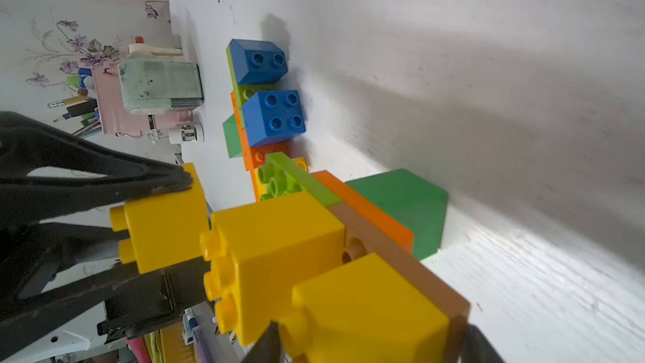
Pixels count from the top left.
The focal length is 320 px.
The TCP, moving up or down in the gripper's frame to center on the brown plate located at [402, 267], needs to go 2.3 centimetres up.
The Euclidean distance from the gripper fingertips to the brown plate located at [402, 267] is 2.5 centimetres.
